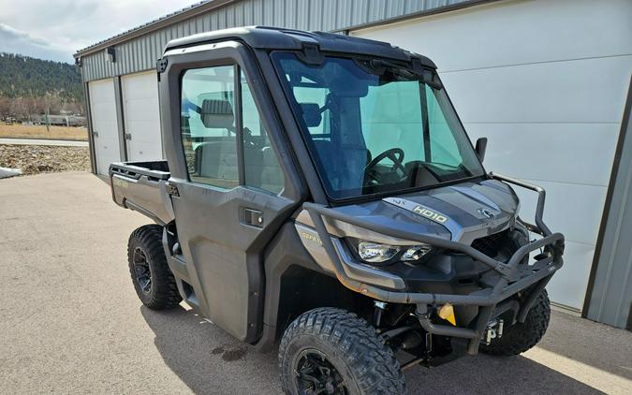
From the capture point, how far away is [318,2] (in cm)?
599

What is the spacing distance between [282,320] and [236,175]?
36.6 inches

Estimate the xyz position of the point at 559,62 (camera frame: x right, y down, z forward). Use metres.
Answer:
(2.35, -1.31, 3.97)

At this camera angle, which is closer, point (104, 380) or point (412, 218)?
point (412, 218)

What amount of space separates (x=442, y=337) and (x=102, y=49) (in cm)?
1360

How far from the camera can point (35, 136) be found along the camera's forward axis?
120 ft

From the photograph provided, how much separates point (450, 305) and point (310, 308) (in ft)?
3.25

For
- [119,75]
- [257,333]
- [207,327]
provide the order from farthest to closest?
[119,75] → [207,327] → [257,333]

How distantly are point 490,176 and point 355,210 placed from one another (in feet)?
4.67

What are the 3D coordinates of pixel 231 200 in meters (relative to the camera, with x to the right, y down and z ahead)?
(-0.51, 0.02, 2.51)

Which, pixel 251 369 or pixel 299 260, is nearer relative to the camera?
pixel 299 260

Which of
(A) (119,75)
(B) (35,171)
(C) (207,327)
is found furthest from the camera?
(B) (35,171)

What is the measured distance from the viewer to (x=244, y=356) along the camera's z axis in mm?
3195

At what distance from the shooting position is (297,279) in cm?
244

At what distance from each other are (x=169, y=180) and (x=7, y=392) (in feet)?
5.72

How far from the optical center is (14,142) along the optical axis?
25.2 metres

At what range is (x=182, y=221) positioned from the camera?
2.99 metres

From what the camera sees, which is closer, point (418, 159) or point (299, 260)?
point (299, 260)

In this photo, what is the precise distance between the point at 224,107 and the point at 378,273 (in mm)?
1451

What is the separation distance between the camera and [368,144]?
239 centimetres

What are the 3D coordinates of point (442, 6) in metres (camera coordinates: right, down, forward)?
(1.40, -2.13, 4.57)

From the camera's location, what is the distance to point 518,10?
4.14 m

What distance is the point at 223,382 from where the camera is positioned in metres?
2.88
